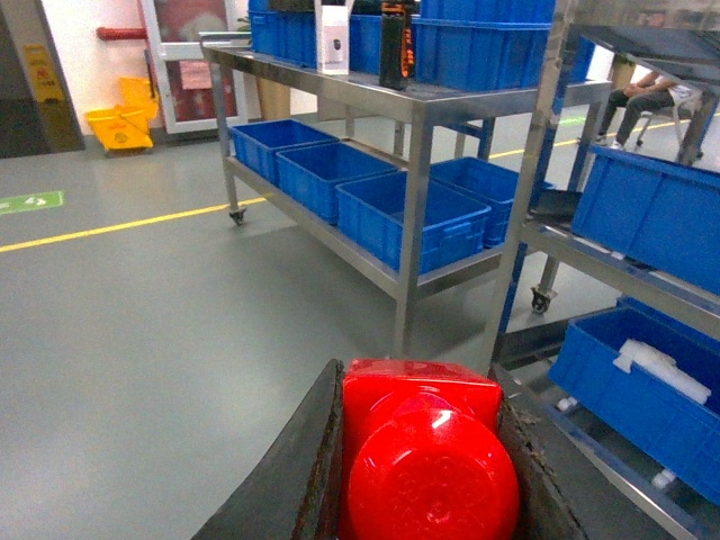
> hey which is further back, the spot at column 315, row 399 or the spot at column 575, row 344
The farther one is the spot at column 575, row 344.
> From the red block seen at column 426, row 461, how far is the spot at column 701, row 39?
Just about 905 millimetres.
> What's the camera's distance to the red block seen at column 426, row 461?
Approximately 68 millimetres.
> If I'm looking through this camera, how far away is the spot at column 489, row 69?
Its depth is about 1186 millimetres.
